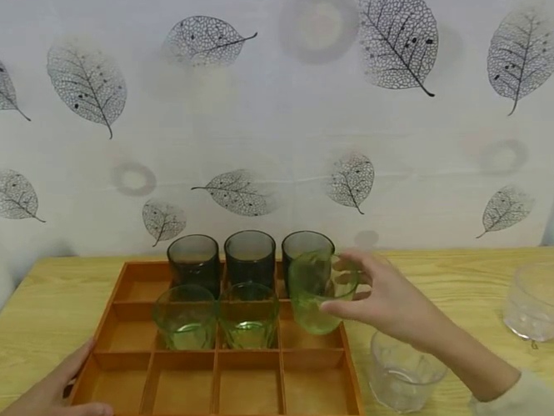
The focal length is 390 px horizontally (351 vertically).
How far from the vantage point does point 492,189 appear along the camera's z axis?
0.671m

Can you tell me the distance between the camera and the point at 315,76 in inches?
21.03

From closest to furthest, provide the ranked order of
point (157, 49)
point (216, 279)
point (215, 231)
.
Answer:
point (157, 49)
point (216, 279)
point (215, 231)

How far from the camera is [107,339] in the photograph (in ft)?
1.859

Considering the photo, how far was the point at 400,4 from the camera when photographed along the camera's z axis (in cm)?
48.4

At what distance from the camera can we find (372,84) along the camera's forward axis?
1.786ft

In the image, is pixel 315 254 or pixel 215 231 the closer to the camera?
pixel 315 254

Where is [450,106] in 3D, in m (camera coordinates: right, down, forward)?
(0.244, -0.159, 0.574)

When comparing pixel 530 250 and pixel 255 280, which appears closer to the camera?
pixel 255 280

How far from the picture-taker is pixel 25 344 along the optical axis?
0.562 meters

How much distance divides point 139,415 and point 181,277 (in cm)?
19.1

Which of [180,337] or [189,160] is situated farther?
[189,160]

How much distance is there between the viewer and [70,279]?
0.675m

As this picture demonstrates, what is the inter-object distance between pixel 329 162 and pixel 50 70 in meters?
0.426

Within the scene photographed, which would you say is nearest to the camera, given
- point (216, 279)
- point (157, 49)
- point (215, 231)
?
point (157, 49)

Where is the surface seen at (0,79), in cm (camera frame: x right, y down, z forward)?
(-39.3, -20.2, 51.7)

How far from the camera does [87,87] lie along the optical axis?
515 mm

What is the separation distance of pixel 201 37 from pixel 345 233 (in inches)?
16.89

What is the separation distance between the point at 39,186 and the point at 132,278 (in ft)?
0.782

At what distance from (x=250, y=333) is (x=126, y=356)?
0.584 feet

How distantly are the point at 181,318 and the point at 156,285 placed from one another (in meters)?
0.121

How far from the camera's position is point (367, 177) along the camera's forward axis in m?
0.644

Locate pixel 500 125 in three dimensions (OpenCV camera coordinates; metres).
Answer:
(0.324, -0.134, 0.602)
